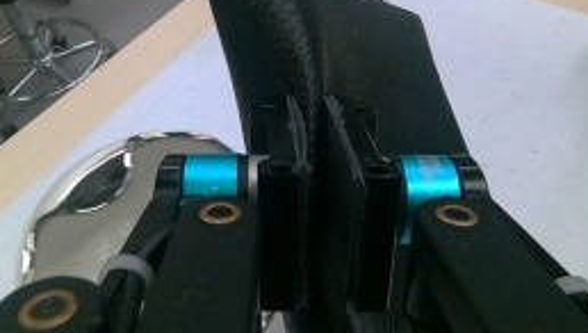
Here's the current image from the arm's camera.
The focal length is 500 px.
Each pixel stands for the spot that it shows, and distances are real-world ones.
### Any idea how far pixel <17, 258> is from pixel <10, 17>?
987 mm.

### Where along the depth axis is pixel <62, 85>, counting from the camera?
1223 mm.

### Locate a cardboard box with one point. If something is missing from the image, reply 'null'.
null

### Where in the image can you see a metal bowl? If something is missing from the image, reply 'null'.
<90, 195>

